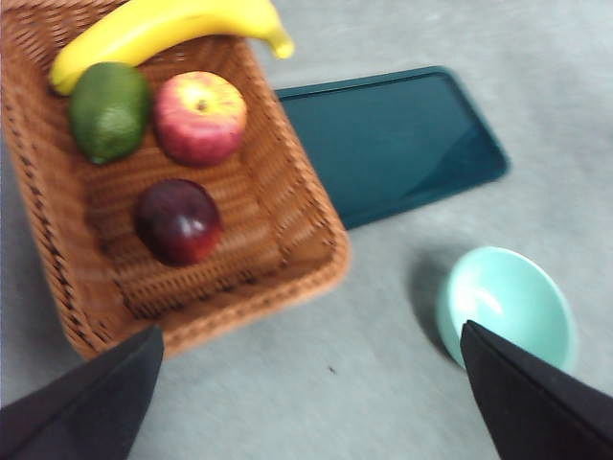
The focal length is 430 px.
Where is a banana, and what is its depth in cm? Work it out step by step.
Pixel: (144, 28)
Endpoints: (59, 54), (278, 17)
Size in the image = √((278 - 59)² + (54 - 17)²) = 222 px
Real size ≈ 17.7 cm
Depth = focal length · real size / size in the image = 430 · 17.7 / 222 = 34.3 cm
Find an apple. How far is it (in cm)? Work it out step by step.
Pixel: (201, 110)
Endpoints: (200, 72), (200, 166)
Size in the image = 166 - 72 = 94 px
Real size ≈ 7.1 cm
Depth = focal length · real size / size in the image = 430 · 7.1 / 94 = 32.5 cm
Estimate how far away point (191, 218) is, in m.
0.294
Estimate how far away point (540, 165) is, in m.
0.543
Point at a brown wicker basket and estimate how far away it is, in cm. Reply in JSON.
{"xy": [282, 251], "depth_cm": 37.0}
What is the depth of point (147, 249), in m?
0.336
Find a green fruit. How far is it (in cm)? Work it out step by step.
Pixel: (109, 105)
Endpoints: (109, 62), (109, 161)
Size in the image = 161 - 62 = 99 px
Real size ≈ 7.5 cm
Depth = focal length · real size / size in the image = 430 · 7.5 / 99 = 32.6 cm
